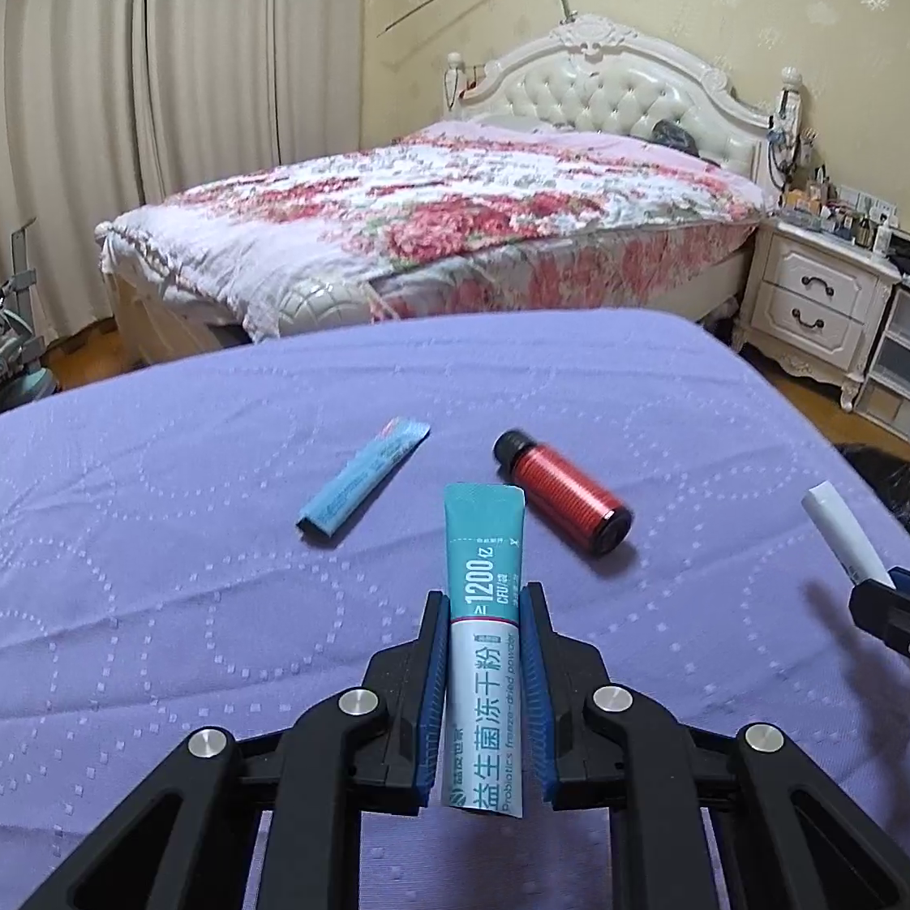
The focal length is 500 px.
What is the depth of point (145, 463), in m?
0.238
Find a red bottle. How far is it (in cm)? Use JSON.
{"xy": [561, 494], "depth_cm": 19.8}
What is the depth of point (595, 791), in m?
0.061
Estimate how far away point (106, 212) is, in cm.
163.9
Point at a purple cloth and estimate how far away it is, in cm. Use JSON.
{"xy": [70, 586], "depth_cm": 17.2}
